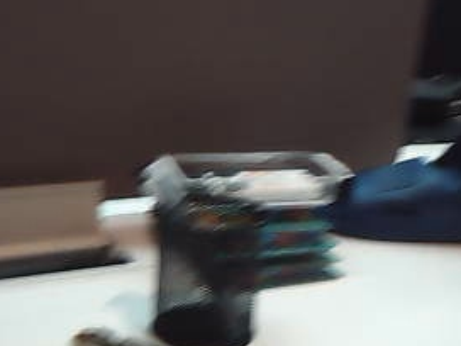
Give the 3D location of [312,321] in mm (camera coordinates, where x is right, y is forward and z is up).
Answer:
(67, 619, -121)

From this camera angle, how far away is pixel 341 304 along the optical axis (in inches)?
25.85

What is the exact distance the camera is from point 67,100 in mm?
779

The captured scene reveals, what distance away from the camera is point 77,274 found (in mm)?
693

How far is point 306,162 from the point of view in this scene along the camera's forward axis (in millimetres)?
803

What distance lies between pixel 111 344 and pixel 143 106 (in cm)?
38.8

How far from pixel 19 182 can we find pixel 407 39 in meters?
0.494

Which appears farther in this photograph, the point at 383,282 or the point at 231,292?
the point at 383,282

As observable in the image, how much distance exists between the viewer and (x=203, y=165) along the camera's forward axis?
77.7 cm

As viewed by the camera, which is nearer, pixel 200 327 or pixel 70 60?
pixel 200 327

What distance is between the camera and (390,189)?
827 millimetres

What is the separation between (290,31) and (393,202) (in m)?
0.224

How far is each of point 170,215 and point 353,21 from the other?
1.459 ft

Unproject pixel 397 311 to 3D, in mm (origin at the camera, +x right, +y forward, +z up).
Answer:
(144, 651, -118)

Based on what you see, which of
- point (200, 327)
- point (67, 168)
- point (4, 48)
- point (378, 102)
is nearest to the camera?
point (200, 327)

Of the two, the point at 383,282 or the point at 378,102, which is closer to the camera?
the point at 383,282

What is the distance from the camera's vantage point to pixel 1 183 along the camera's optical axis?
0.772 m

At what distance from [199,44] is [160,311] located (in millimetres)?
345

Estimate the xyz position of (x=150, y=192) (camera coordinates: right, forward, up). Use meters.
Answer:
(-0.060, 0.574, -0.015)

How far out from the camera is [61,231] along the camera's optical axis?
2.526 feet

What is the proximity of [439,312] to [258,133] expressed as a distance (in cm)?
33.0

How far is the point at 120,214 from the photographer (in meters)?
0.864

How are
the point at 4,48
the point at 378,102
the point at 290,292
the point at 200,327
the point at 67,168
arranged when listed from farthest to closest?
the point at 378,102, the point at 67,168, the point at 4,48, the point at 290,292, the point at 200,327
